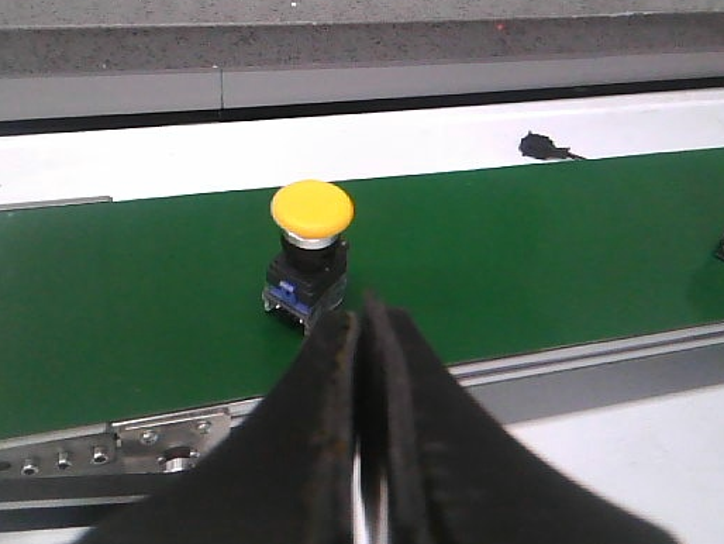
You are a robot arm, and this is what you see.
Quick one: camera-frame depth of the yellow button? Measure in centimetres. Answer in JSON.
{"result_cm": 31.9}
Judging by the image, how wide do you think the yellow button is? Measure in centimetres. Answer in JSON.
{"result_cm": 3.8}
